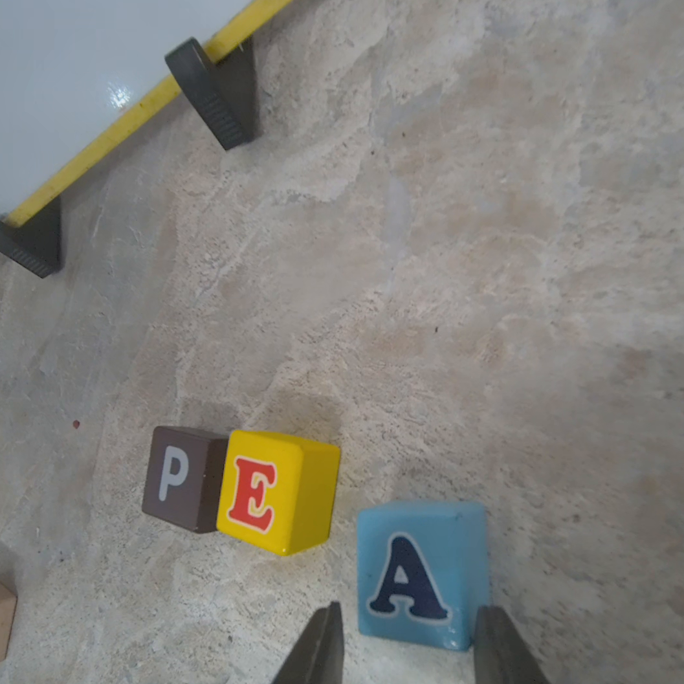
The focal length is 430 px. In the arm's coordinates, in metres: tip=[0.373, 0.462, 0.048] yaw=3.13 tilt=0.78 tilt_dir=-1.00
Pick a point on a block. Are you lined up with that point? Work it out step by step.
Block: at (420, 571)
Going straight down, the gripper lands at: (412, 626)
Error right in the image ≈ 0.002 m
Error up in the image ≈ 0.011 m
Image right, in the arm's axes = (cos(yaw), sin(yaw)) = (cos(3.13), sin(3.13)) = (-1.000, 0.012)
Image up, in the arm's axes = (-sin(yaw), cos(yaw)) = (-0.012, -1.000)
Move = error right * image right + error up * image up = 0.002 * (-1.000, 0.012) + 0.011 * (-0.012, -1.000) = (-0.002, -0.011) m
Goal = tip + move = (0.373, 0.462) + (-0.002, -0.011) = (0.371, 0.451) m
Length of the move = sqrt((-0.002)^2 + (-0.011)^2) = 0.011 m
Lined up (within 0.02 m)? 0.011 < 0.02, so yes
